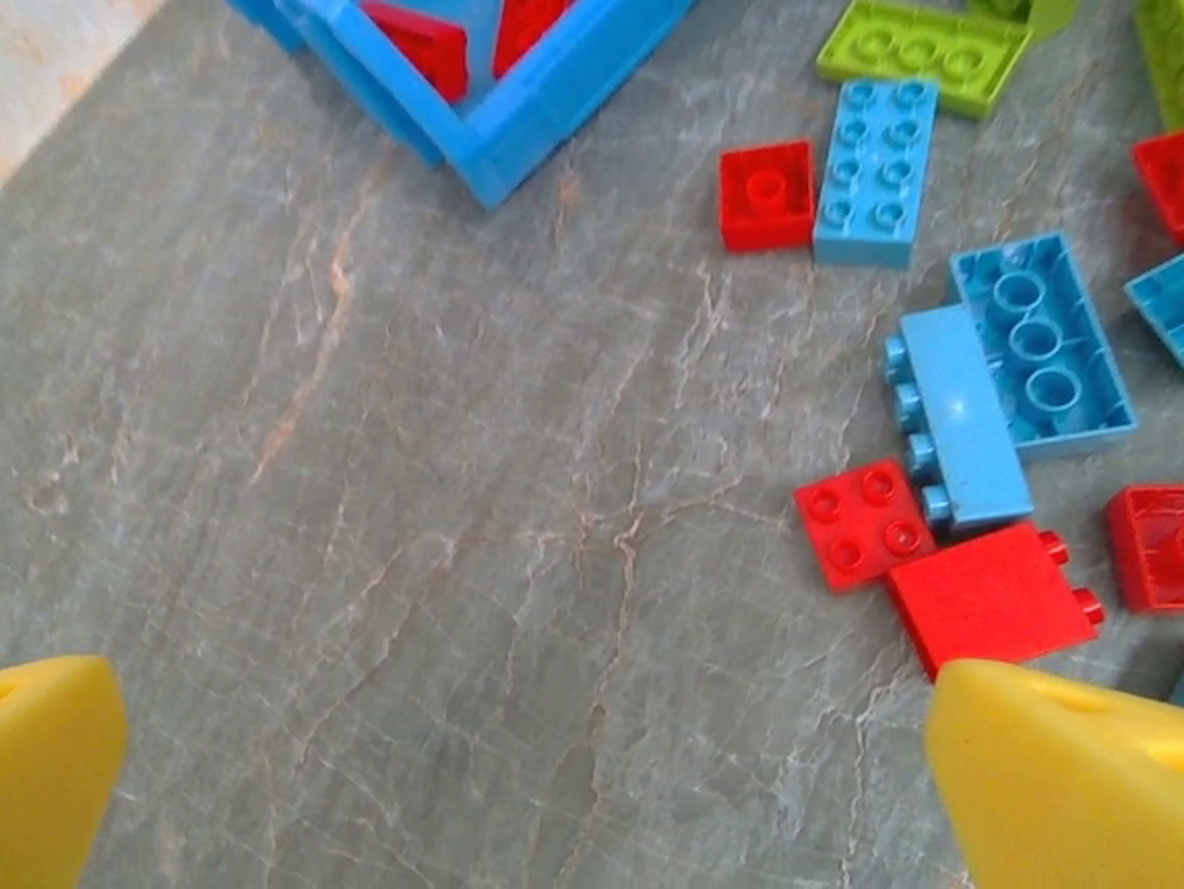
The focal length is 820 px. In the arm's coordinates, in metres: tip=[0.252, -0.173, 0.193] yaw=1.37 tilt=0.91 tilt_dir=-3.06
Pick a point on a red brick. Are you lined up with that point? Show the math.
Red brick: at (988, 598)
Where the gripper would land if lowered straight down: (730, 728)
Offset right in the image ≈ 0.074 m
Offset up in the image ≈ 0.029 m
Image right, in the arm's axes = (cos(yaw), sin(yaw)) = (cos(1.37), sin(1.37)) = (0.199, 0.980)
Image up, in the arm's axes = (-sin(yaw), cos(yaw)) = (-0.980, 0.199)
Move = offset right × image right + offset up × image up = 0.074 × (0.199, 0.980) + 0.029 × (-0.980, 0.199) = (-0.014, 0.078) m
Target = tip + move = (0.252, -0.173) + (-0.014, 0.078) = (0.238, -0.095) m
Distance to move = √((-0.014)² + 0.078²) = 0.079 m
Lined up (within 0.02 m)? 0.079 ≥ 0.02, so no
